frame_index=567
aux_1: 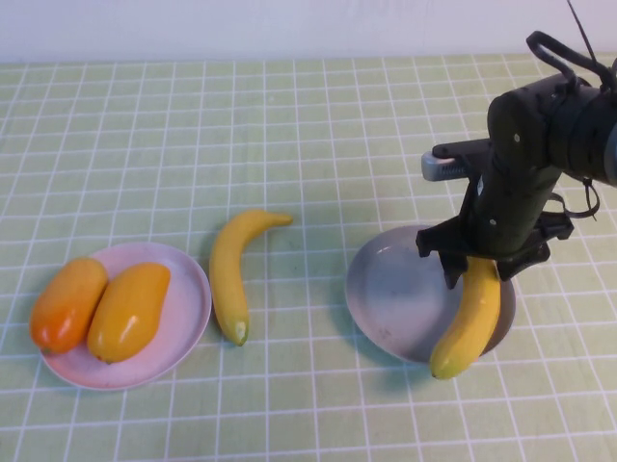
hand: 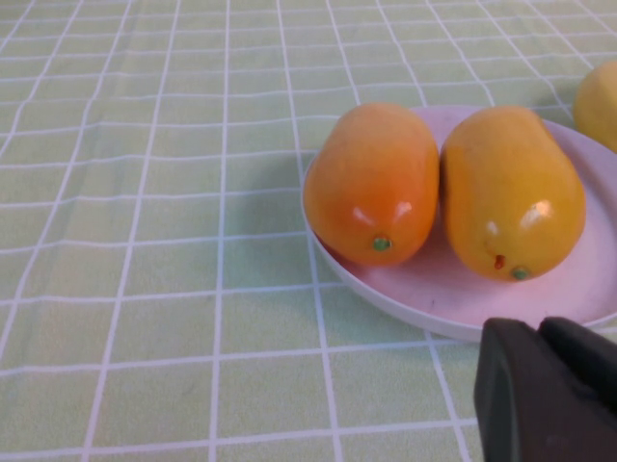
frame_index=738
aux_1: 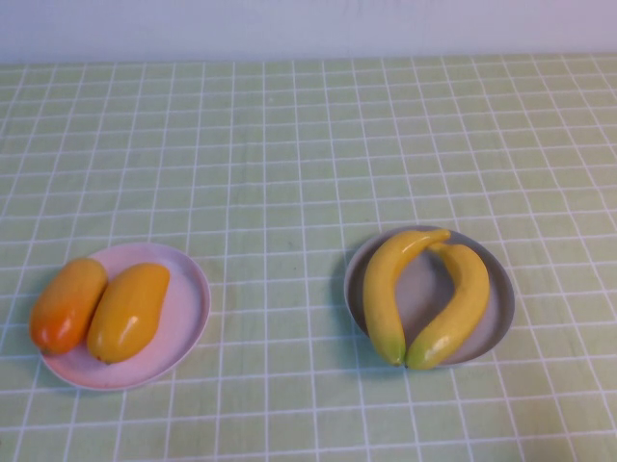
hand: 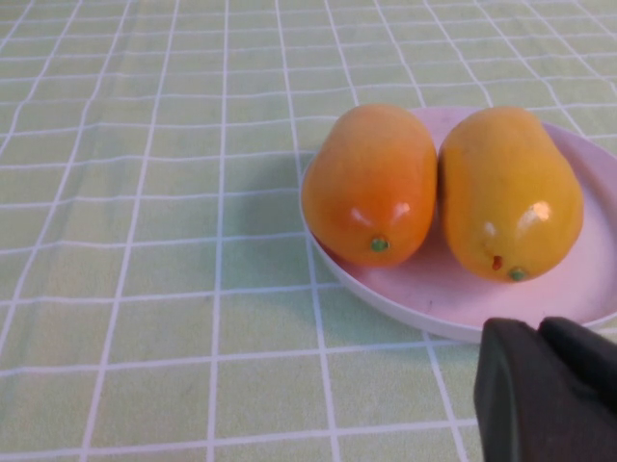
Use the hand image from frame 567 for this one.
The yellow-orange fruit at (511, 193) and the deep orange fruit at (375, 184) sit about 5.8 centimetres from each other.
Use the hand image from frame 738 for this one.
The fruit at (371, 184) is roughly 6.5 centimetres across.
